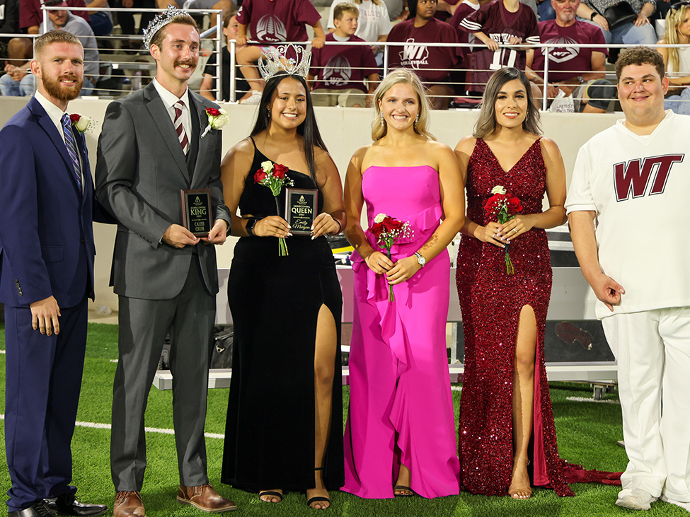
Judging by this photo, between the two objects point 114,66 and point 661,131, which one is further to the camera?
point 114,66

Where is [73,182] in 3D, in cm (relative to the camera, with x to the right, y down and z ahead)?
(-127, -36, 362)

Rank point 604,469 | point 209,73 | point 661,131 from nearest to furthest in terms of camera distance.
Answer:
1. point 661,131
2. point 604,469
3. point 209,73

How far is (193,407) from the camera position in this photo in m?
3.83

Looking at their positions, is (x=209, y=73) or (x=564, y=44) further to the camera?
(x=209, y=73)

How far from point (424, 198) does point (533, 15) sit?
586cm

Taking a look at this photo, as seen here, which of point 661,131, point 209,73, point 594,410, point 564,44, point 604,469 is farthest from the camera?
point 209,73

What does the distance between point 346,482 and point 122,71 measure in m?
8.41

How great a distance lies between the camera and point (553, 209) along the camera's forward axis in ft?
13.3

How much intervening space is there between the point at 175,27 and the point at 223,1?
696 cm

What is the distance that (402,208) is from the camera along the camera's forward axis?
398 centimetres

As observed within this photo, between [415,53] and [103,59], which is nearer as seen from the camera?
[415,53]

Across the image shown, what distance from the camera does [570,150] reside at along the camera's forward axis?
27.6 ft

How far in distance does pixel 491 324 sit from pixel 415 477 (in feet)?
3.01

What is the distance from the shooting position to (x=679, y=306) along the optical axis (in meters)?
3.70

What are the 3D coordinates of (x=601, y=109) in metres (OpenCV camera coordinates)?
(2.96, -1.73, 8.70)

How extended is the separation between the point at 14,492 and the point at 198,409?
90 cm

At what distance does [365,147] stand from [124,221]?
1.33 meters

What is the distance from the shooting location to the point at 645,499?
12.6 feet

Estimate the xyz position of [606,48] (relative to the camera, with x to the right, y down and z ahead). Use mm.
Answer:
(3301, -2651, 9480)

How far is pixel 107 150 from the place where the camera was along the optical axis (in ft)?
11.8

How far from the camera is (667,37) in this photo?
8.90 meters

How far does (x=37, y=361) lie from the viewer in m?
3.53
